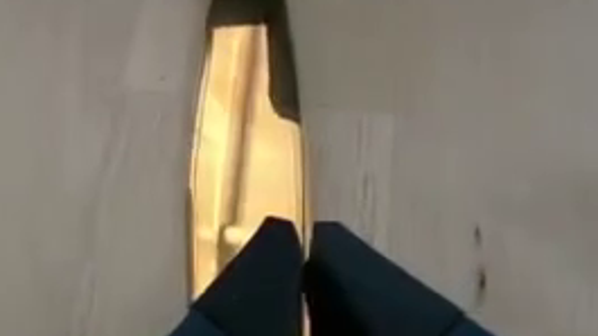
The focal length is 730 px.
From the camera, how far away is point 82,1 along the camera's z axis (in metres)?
0.118

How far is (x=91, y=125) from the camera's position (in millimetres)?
110

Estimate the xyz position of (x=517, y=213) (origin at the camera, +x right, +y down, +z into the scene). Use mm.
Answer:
(30, 6, 106)

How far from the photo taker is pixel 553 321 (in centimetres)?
10.1

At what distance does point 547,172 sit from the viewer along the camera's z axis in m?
0.108

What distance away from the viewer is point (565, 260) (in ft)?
0.340

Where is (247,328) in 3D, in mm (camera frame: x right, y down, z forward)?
(-5, 16, 72)

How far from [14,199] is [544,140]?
0.257ft

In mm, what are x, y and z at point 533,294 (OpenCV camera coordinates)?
(31, 17, 102)

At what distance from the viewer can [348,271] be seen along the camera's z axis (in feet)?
0.285

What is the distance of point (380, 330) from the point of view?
0.238 feet

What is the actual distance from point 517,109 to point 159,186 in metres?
0.054

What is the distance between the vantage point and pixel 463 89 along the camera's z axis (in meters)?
0.112

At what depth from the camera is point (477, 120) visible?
110 millimetres
